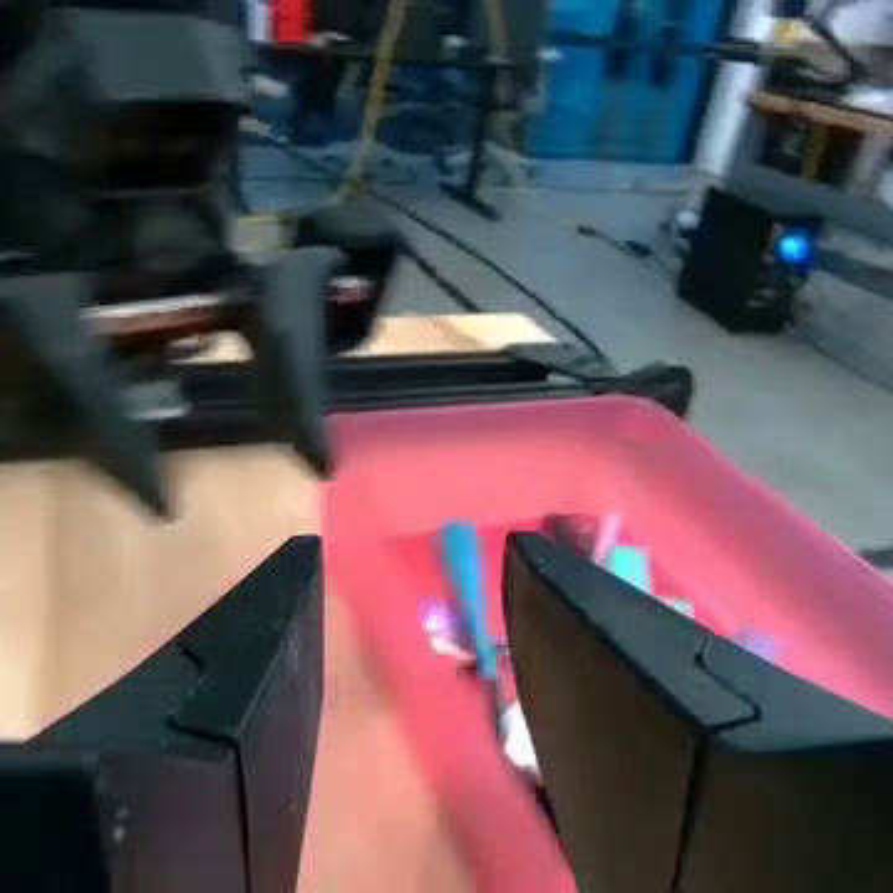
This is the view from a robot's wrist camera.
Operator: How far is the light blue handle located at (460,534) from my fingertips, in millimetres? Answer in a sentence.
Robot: It measures 318 millimetres.
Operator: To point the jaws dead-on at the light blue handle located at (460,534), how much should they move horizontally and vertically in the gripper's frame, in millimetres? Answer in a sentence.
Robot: The gripper should go 40 millimetres to the right and 136 millimetres down.
